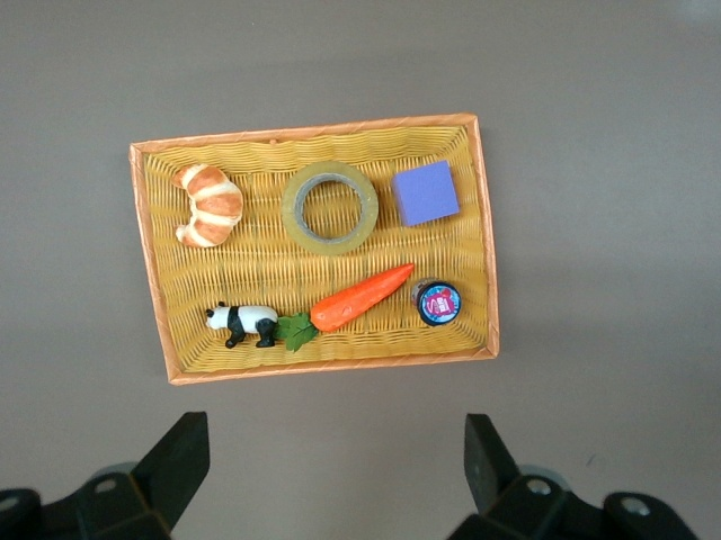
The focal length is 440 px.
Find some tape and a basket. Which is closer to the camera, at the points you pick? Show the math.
Tape: pixel (327, 171), depth ≈ 50.0 cm
Basket: pixel (259, 267), depth ≈ 56.0 cm
Compare the depths: 50.0 < 56.0
Closer: tape
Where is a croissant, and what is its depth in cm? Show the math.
Pixel: (216, 197)
Edges: (205, 165), (211, 245)
Span in the image = √((211 - 205)² + (245 - 165)²) = 80 px
Real span ≈ 9.5 cm
Distance = focal length × real span / span in the image = 440 × 9.5 / 80 = 52.2 cm
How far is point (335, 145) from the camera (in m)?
0.51
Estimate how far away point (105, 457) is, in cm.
58.8
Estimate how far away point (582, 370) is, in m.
0.58
